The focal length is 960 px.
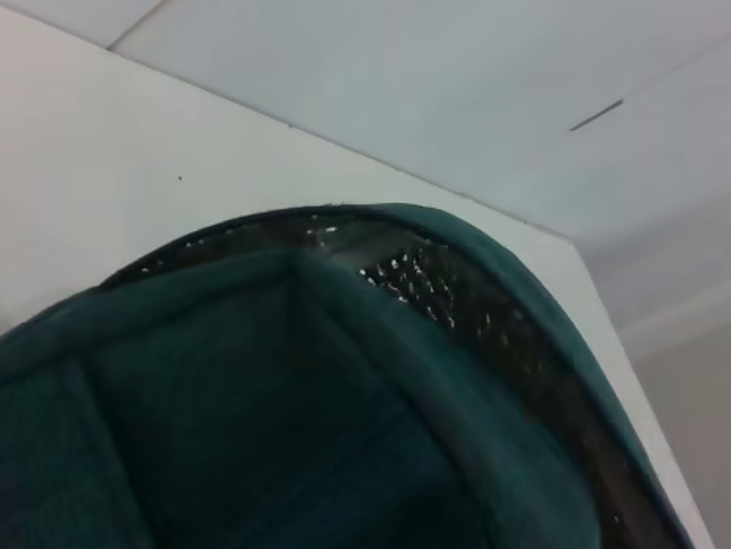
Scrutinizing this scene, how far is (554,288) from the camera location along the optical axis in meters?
0.890

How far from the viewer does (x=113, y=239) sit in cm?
42.0

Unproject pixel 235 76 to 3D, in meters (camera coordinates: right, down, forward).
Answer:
(-0.072, -0.110, 0.524)

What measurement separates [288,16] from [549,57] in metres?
0.196

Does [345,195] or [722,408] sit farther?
[722,408]

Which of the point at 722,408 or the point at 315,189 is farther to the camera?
the point at 722,408

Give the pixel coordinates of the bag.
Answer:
[291,497]

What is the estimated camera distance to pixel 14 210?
0.380 m

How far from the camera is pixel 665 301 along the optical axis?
1340mm

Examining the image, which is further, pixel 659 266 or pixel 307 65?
pixel 659 266

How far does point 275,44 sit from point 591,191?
0.436 metres

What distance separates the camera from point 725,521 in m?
1.583

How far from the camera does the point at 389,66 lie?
0.562 metres

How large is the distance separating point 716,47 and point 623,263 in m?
0.468

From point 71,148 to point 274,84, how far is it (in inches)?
5.98

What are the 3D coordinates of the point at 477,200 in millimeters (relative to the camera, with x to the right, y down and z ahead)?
(93, -62, 802)

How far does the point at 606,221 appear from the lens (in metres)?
0.954

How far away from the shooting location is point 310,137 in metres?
0.607
